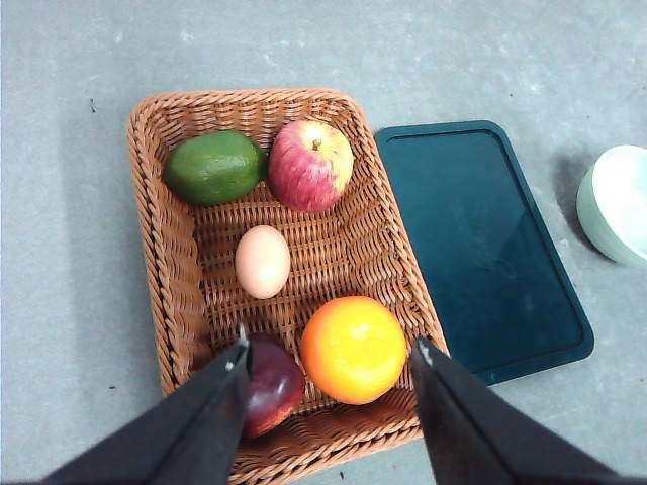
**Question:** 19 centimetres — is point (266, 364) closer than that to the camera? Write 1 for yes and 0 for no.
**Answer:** 0

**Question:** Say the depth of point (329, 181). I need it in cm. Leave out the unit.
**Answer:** 36.8

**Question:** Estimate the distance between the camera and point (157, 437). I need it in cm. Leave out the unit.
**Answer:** 7.9

